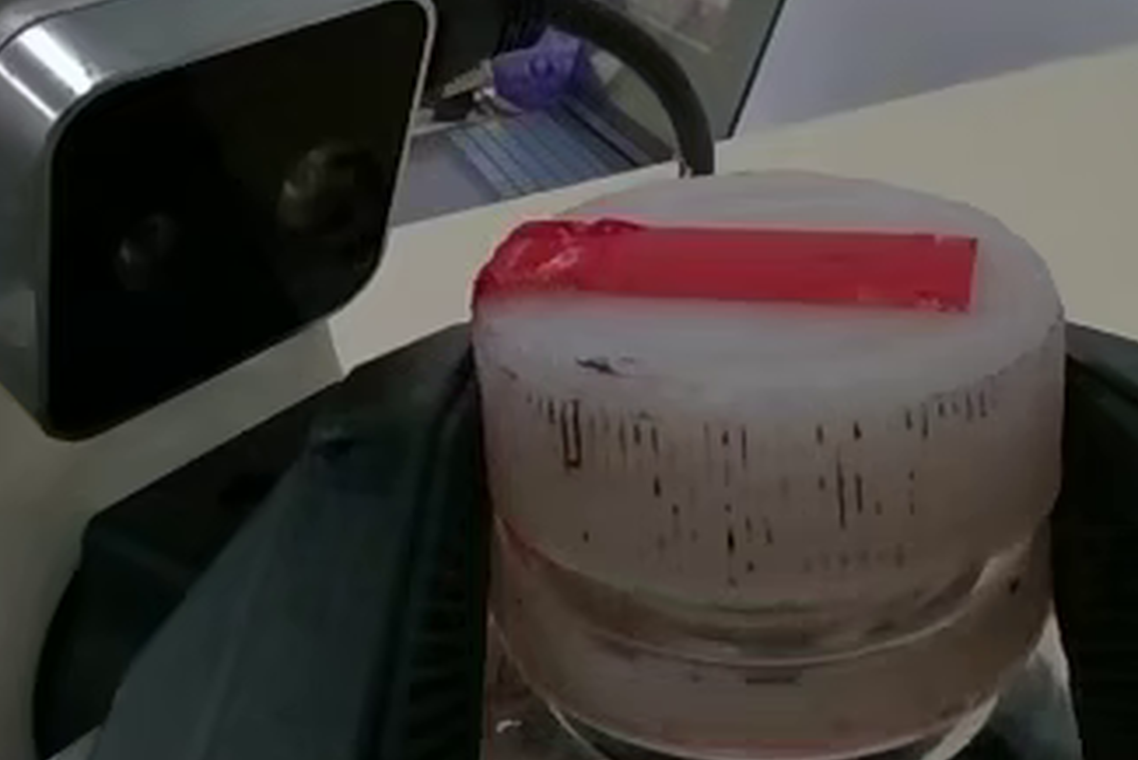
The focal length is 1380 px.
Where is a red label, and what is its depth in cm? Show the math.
Location: (639, 260)
Edge pixels: (492, 261), (972, 269)
Size in pixels = √((972 − 492)² + (269 − 261)²) = 480 px
Real size ≈ 3.5 cm
Depth = focal length × real size ÷ size in pixels = 1380 × 3.5 ÷ 480 = 10.1 cm
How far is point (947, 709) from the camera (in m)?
0.088
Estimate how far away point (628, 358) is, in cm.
8.3
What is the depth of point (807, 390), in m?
0.077
